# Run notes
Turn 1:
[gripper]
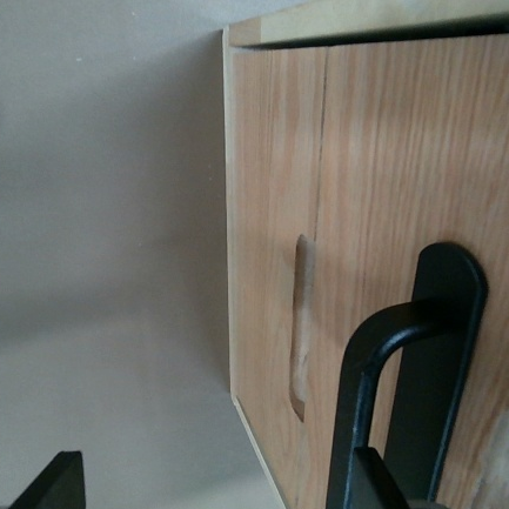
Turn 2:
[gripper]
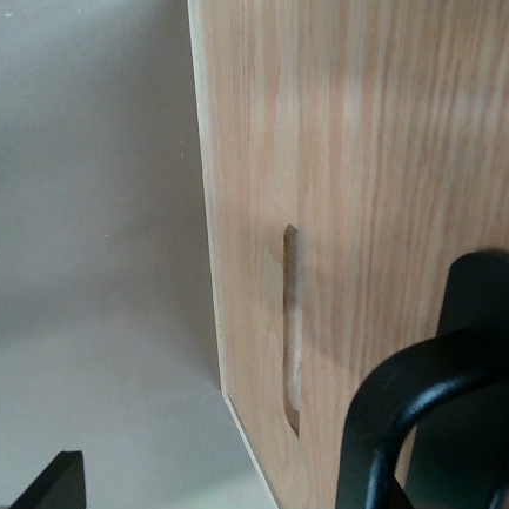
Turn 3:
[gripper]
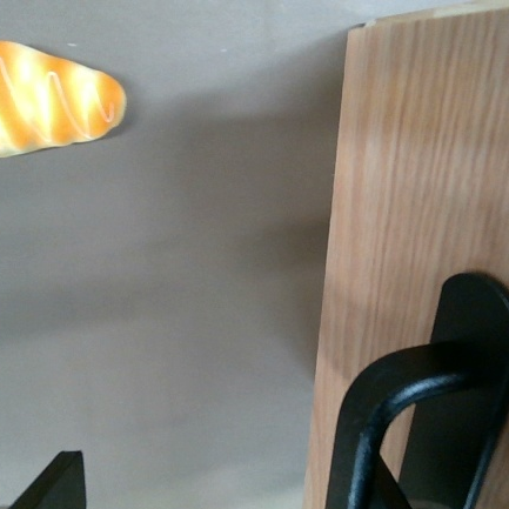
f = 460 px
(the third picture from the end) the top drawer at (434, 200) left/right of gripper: Right
